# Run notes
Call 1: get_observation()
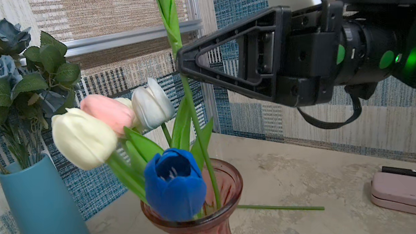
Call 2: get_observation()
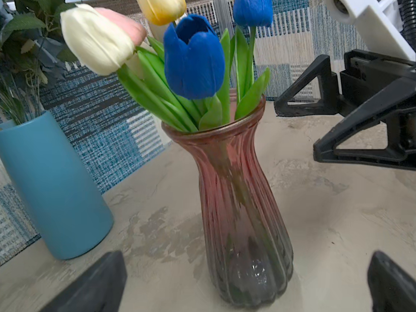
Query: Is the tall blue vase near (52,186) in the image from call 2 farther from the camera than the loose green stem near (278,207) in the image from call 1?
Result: No.
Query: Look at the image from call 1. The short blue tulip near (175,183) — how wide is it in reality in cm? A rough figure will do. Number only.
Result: 3
